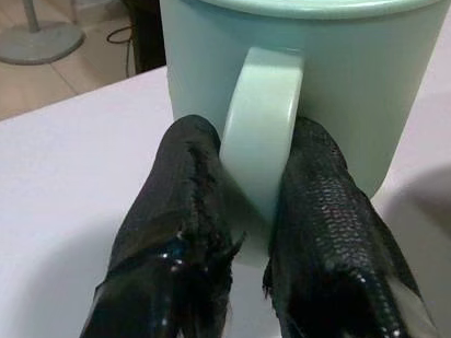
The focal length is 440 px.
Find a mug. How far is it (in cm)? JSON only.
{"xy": [308, 32], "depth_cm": 8.1}
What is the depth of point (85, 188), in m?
0.226
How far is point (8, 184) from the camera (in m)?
0.227
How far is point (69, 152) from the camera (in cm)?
24.7
